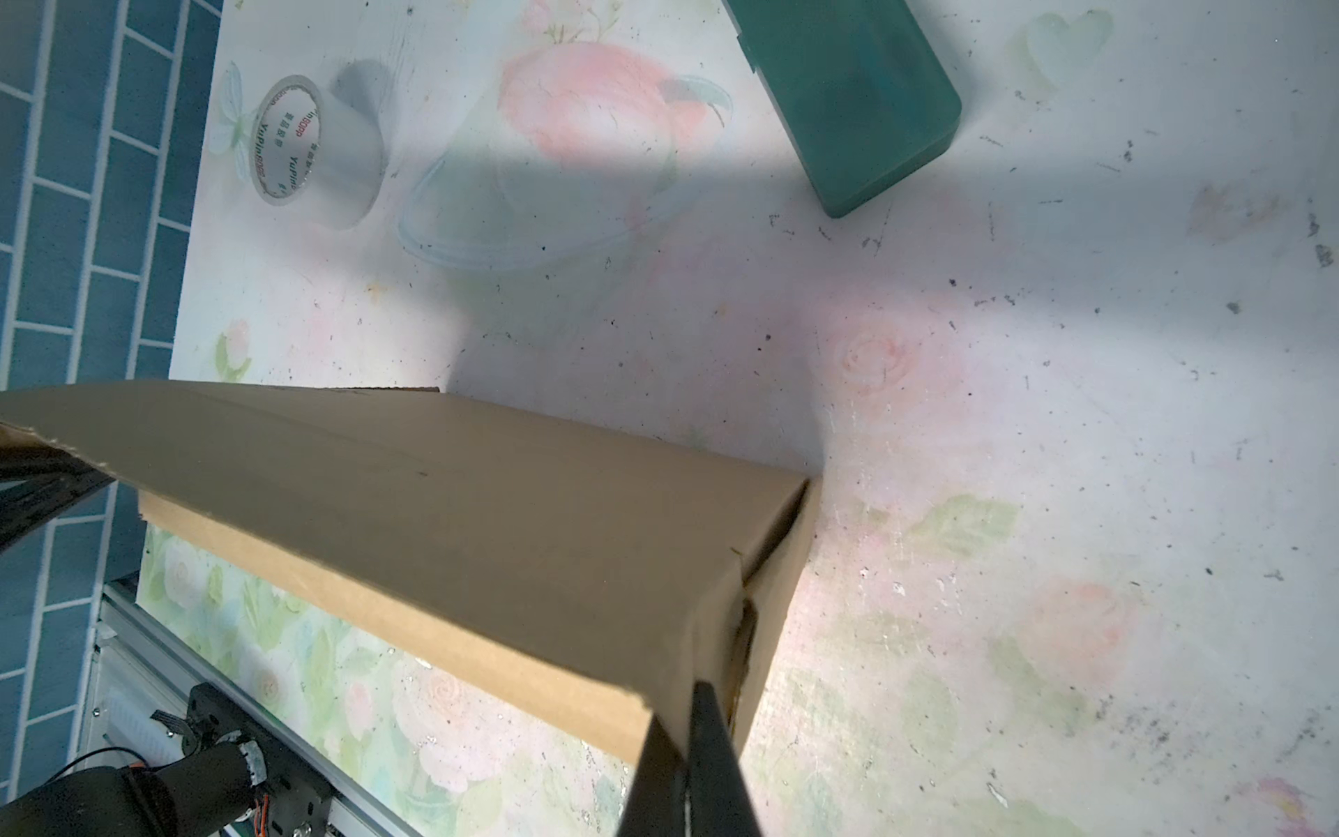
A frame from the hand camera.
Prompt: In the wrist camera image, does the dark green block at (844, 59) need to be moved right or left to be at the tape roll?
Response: Left

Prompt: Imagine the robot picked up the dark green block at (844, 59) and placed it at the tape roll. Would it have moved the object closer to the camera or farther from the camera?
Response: Farther

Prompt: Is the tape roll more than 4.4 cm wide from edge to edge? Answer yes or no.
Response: Yes

